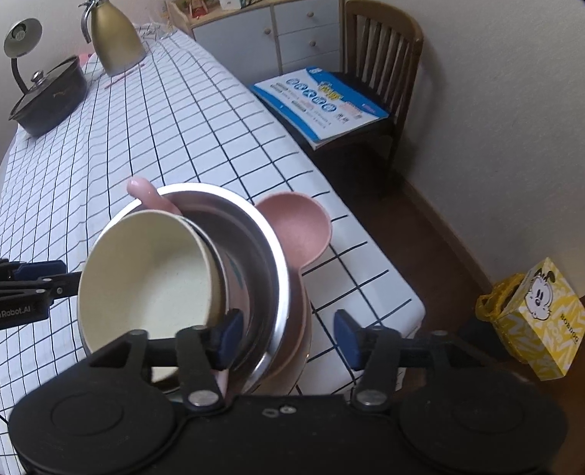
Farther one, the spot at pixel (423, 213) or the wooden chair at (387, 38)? The spot at pixel (423, 213).
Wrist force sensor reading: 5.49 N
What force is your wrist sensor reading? 5.49 N
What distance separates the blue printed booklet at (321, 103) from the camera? 33.8 inches.
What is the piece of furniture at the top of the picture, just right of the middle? It is a wooden chair with a slatted back.
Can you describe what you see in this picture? A black gripper is at a table with a white grid-patterned top, where bowls and pink tableware are nested together, with a pot and a gold jug further back and a chair beside the table.
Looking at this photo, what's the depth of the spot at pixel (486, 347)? It's about 27.0 inches away.
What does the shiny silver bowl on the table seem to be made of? It seems to be made of metal.
